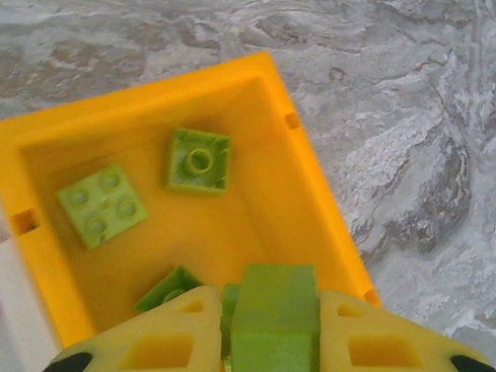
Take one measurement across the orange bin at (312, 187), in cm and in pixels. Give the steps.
Actual size ≈ 12.0 cm
Opposite edges: (24, 255), (324, 176)
Size in the image = √((324 − 24)² + (255 − 176)²) = 310 px
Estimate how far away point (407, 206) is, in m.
0.303
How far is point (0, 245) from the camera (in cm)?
12.6
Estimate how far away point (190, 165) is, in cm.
21.1
